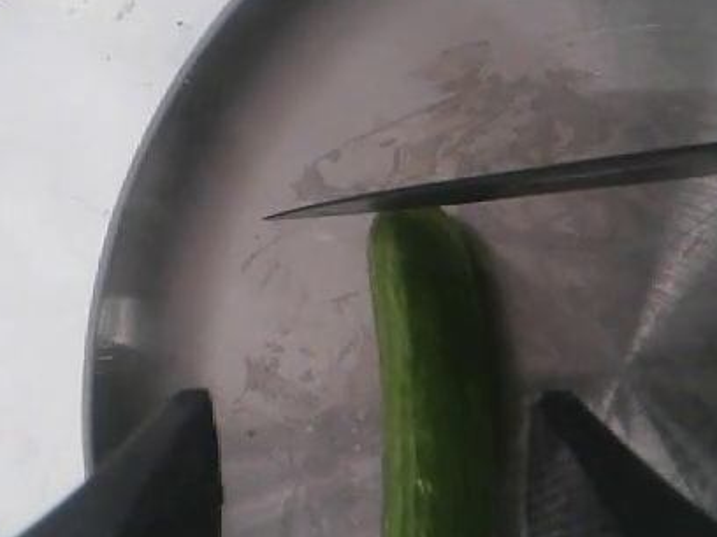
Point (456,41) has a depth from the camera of 8.1 inches.
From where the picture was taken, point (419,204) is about 8.1 inches away.
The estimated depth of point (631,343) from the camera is 7.2 inches.
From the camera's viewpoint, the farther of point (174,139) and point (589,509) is point (174,139).
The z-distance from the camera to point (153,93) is 9.9 inches.
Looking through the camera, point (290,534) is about 8.4 inches away.
